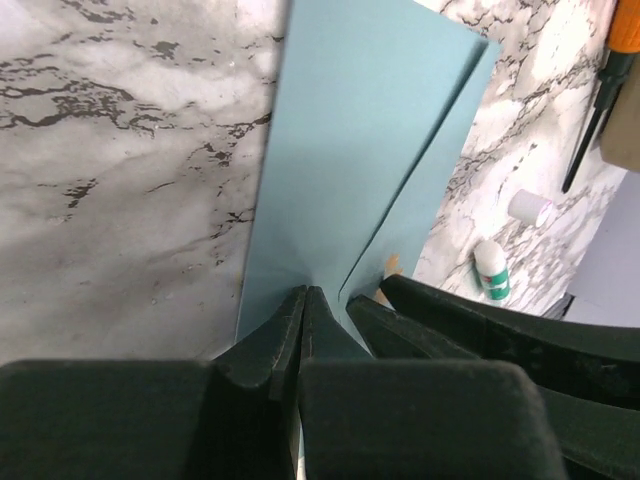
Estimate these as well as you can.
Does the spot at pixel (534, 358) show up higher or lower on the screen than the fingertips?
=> lower
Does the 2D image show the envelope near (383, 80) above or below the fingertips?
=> above
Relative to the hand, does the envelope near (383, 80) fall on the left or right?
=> right
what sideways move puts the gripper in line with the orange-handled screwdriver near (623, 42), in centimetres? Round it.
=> 20 centimetres to the right
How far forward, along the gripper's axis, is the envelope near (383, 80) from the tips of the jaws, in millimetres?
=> about 45 millimetres
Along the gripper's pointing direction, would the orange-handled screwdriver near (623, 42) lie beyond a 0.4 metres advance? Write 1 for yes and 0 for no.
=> 0
